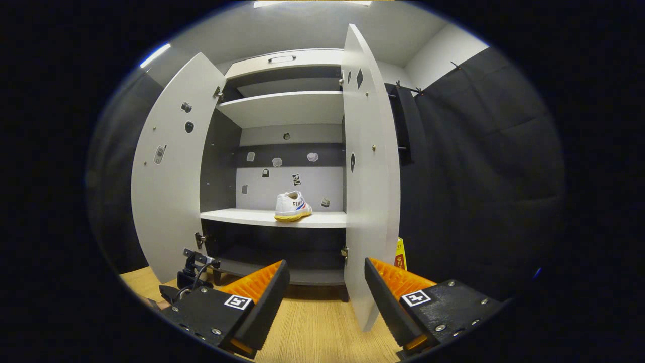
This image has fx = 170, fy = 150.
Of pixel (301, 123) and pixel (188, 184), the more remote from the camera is pixel (301, 123).
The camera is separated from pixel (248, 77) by 47.3 cm.
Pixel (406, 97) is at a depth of 94.3 cm.
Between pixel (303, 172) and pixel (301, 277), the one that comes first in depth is pixel (301, 277).
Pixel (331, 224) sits 39.9 cm from the camera.
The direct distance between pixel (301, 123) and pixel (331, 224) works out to 56.5 cm.
